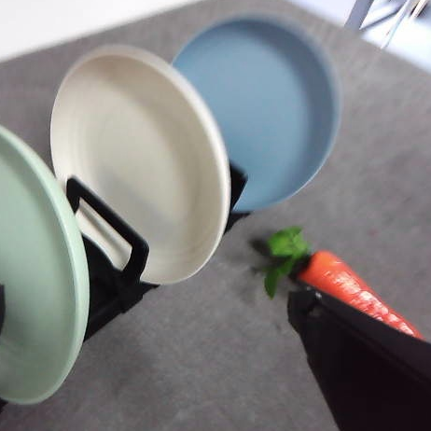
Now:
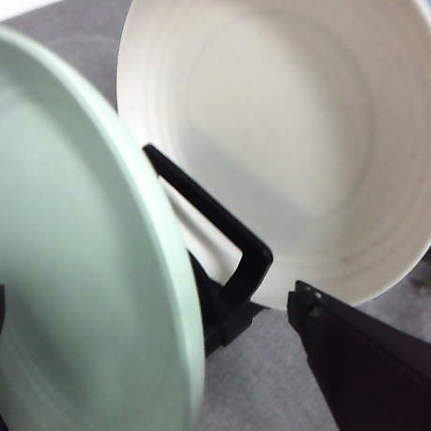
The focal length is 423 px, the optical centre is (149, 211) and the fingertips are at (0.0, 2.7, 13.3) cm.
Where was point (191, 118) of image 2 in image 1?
[102, 159]
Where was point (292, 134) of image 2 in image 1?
[160, 173]
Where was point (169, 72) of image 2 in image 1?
[86, 129]
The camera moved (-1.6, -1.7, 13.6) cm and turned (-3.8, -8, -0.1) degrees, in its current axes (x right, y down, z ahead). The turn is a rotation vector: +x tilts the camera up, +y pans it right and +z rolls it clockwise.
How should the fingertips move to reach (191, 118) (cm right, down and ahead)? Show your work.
Match in image 1: (102, 159)
Lens distortion: small
With the camera's turn undone = (102, 159) rotated by (3.8, 8, 0.1) degrees = (161, 131)
Shift in x = 161 - 191 = -30 px
Pixels from centre = 161 - 149 = 12 px
Depth = (focal length * move right - pixels from centre * move ahead) / shift = (423 * (-1.6) - 12 * 13.6) / (-30) = (-676.8 - 163.2) / (-30) = -840 / (-30) = 28.0 cm
Right of the camera = (x - centre x) * depth / focal length = (191 - 149) * 28.0 / 423 = 2.8 cm
Down from the camera = (y - centre y) * depth / focal length = (118 - 211) * 28.0 / 423 = -6.2 cm
From the fingertips = (right, down, depth) - fingertips = (2.8, -6.2, 28.0) - (0.0, 2.7, 13.3) = (2.8, -8.9, 14.7) cm
Between the fingers? no
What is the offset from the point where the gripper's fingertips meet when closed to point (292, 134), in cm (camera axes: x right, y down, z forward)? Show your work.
Match in image 1: (160, 173)
Lens distortion: small
With the camera's turn undone = (160, 173) rotated by (3.8, 8, 0.1) degrees = (220, 144)
Shift in x = 220 - 292 = -72 px
Pixels from centre = 220 - 149 = 71 px
Depth = (focal length * move right - pixels from centre * move ahead) / shift = (423 * (-1.6) - 71 * 13.6) / (-72) = (-676.8 - 965.6) / (-72) = -1642.4 / (-72) = 22.8 cm
Right of the camera = (x - centre x) * depth / focal length = (292 - 149) * 22.8 / 423 = 7.7 cm
Down from the camera = (y - centre y) * depth / focal length = (134 - 211) * 22.8 / 423 = -4.2 cm
From the fingertips = (right, down, depth) - fingertips = (7.7, -4.2, 22.8) - (0.0, 2.7, 13.3) = (7.7, -6.9, 9.5) cm
Between the fingers? no
